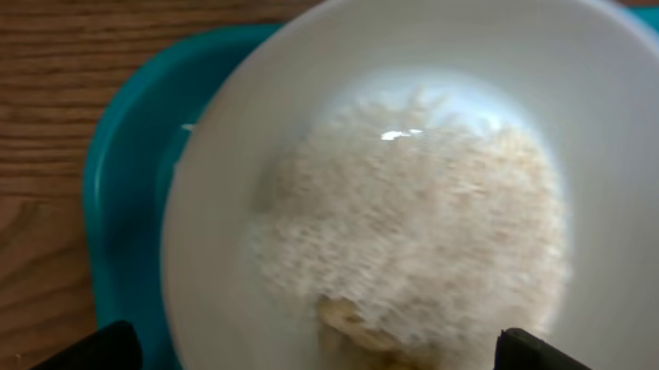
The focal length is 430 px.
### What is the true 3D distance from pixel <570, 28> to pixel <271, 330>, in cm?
10.1 centimetres

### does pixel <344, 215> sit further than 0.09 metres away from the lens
yes

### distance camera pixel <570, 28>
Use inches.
3.4 inches

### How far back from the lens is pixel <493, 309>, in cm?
12.4 centimetres

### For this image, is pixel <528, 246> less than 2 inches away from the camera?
no

